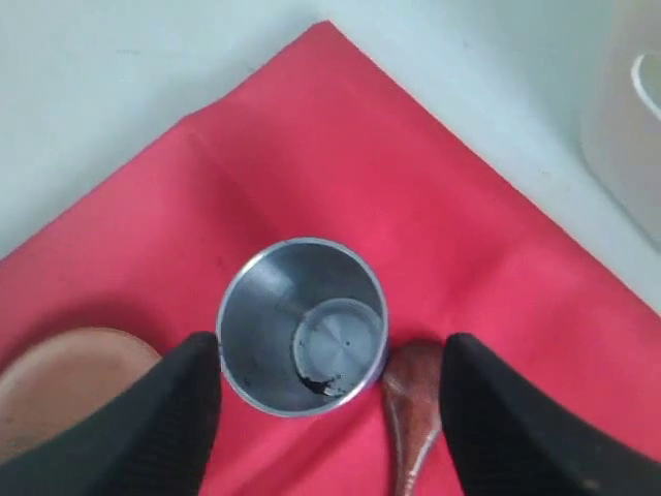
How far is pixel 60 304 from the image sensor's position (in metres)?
0.338

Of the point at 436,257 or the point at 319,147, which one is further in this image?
the point at 319,147

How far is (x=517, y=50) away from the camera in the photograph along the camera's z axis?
0.336 metres

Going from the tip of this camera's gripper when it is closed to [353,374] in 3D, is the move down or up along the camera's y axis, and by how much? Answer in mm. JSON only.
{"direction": "down", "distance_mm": 48}

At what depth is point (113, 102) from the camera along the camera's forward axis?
0.407 meters

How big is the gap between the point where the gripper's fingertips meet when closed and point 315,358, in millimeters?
176

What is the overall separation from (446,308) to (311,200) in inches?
4.19

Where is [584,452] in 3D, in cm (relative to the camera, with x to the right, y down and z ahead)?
(3.6, 3.1, 7.2)

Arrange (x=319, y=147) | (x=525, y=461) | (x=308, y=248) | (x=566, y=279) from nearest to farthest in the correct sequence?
(x=525, y=461) → (x=308, y=248) → (x=566, y=279) → (x=319, y=147)

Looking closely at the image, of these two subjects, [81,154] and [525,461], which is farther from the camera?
[81,154]

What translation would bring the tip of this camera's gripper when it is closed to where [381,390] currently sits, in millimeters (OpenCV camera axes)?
(27, 54, 154)

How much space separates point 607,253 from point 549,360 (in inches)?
2.71

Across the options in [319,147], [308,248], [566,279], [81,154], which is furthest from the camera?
[81,154]

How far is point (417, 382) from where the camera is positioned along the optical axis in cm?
26.6

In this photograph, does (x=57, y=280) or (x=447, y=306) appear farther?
(x=57, y=280)

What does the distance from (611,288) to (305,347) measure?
6.50 inches

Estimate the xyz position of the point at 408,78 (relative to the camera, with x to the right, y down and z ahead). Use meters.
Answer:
(0.055, -0.102, 0.349)

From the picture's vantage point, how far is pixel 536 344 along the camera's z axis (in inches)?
10.36

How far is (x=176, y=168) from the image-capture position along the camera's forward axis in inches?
13.91

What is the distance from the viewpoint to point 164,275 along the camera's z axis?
0.329 meters

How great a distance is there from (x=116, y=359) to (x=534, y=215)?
259 millimetres

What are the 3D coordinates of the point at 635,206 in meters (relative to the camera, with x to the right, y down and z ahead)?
(0.158, -0.011, 0.265)

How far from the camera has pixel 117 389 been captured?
0.306m

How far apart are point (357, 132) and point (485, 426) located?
0.257 meters

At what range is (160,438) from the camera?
0.082 m

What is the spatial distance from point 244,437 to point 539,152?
23.8 cm

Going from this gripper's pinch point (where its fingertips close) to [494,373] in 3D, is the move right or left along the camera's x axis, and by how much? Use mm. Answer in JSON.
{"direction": "right", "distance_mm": 29}
